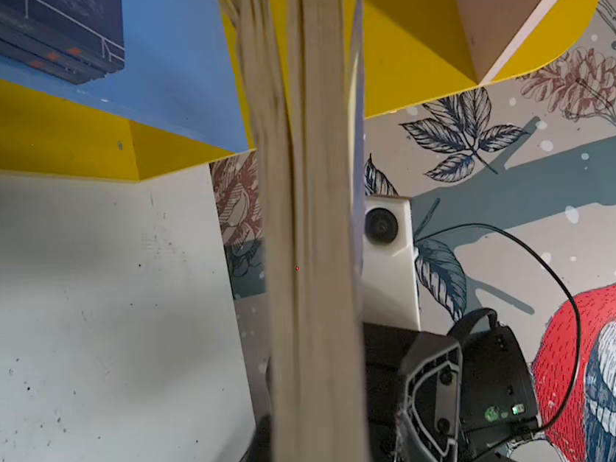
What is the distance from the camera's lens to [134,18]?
0.321 meters

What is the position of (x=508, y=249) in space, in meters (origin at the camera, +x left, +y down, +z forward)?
(-0.310, 0.021, 0.785)

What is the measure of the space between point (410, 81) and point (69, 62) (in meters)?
0.370

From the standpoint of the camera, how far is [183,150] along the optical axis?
1.804 feet

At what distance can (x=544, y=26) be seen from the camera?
472 mm

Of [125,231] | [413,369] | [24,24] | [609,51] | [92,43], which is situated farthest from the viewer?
[609,51]

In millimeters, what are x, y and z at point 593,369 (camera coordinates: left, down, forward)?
(-417, 182, 768)

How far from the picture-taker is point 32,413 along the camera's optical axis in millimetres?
378

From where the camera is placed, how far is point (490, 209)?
31.05 inches

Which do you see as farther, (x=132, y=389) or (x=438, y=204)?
(x=438, y=204)

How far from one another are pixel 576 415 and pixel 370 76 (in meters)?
0.581

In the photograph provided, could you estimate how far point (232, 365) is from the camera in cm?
76.4

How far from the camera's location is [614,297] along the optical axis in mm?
756

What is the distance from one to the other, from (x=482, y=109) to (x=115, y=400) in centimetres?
64.4

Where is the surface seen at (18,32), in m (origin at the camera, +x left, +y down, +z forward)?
(0.110, -0.071, 0.179)

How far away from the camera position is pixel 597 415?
77.2 centimetres

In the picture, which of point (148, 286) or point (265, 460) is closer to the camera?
point (265, 460)

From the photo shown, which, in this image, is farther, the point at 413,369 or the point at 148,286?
the point at 148,286

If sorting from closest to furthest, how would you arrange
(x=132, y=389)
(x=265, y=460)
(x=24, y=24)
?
1. (x=265, y=460)
2. (x=24, y=24)
3. (x=132, y=389)

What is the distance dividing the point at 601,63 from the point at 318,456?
0.865 meters

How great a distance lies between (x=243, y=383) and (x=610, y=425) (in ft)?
1.760

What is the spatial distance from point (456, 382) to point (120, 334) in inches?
13.17

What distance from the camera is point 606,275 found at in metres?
0.756
